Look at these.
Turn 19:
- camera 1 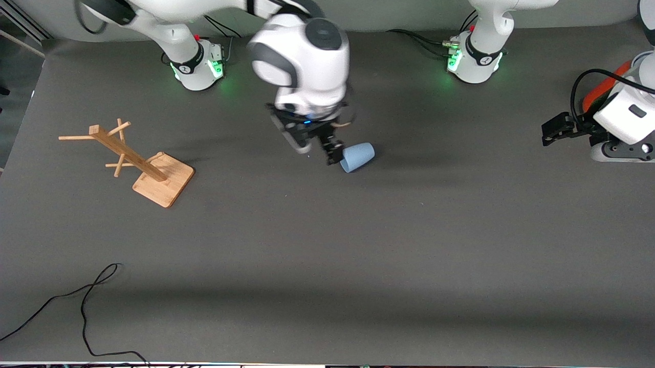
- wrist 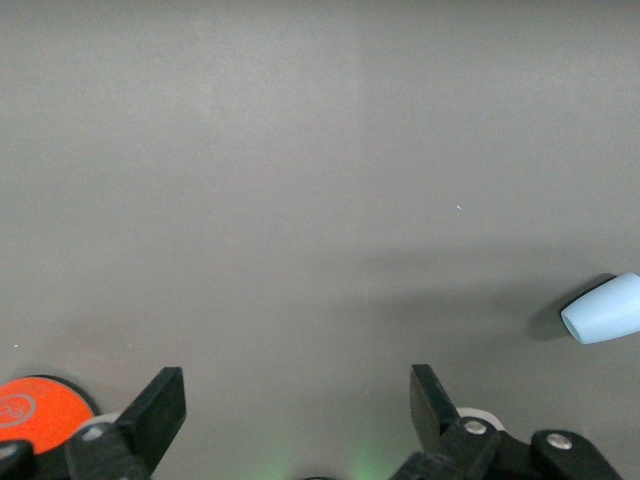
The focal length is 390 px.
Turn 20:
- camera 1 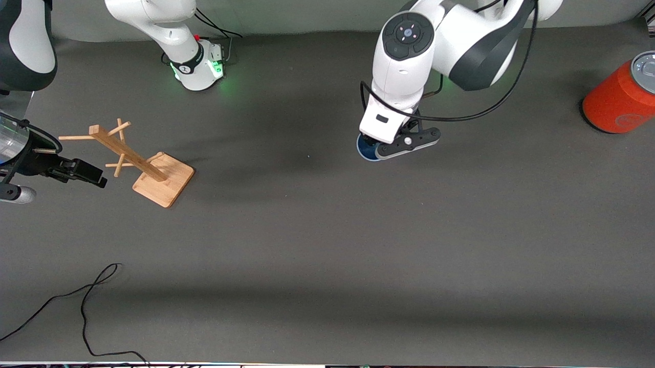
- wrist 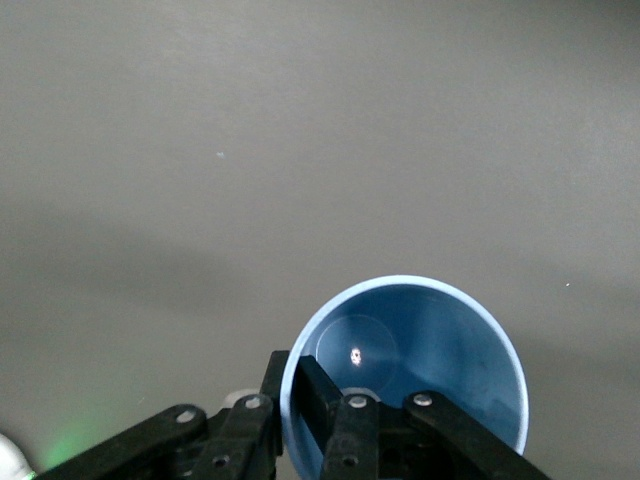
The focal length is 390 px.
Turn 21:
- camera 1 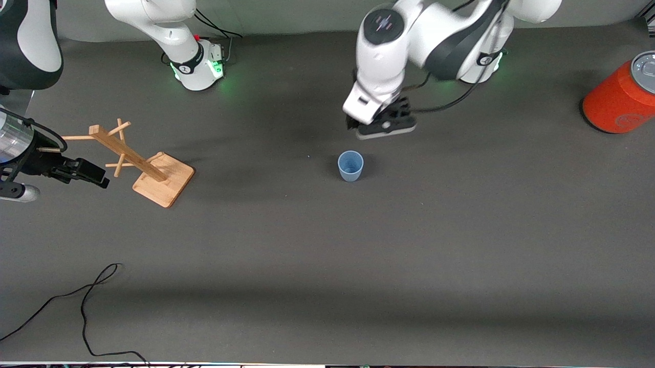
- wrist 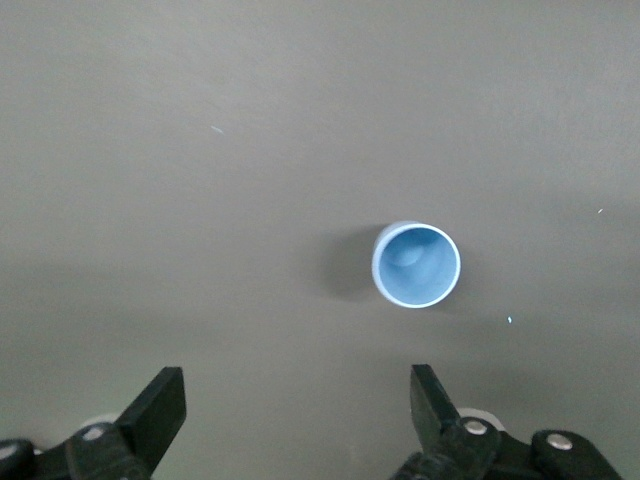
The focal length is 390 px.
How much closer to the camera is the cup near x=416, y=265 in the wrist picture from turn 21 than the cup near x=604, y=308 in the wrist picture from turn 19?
9.9 centimeters.

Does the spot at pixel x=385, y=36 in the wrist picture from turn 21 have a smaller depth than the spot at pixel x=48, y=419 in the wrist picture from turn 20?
Yes.

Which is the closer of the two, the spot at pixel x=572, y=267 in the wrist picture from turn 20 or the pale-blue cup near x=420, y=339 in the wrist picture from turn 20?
The pale-blue cup near x=420, y=339 in the wrist picture from turn 20.

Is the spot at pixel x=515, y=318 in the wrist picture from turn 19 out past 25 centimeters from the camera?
Yes.

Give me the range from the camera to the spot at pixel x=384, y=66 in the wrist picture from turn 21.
~41.6 centimeters.

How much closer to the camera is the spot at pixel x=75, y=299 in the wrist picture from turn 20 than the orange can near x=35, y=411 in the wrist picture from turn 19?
8.4 centimeters.

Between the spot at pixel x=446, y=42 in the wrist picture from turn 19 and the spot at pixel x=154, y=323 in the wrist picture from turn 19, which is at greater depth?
The spot at pixel x=154, y=323 in the wrist picture from turn 19.

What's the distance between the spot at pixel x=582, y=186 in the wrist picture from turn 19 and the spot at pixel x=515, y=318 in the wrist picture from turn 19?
~21.5 centimeters.

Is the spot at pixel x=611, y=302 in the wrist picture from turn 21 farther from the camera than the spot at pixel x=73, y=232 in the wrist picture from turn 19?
No.

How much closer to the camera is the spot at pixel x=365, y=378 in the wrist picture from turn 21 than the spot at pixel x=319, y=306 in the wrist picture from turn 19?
11.4 centimeters.

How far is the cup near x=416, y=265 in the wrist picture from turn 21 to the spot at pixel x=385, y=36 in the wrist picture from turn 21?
~25.1 centimeters.

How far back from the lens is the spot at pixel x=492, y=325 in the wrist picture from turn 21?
~45.6 centimeters.

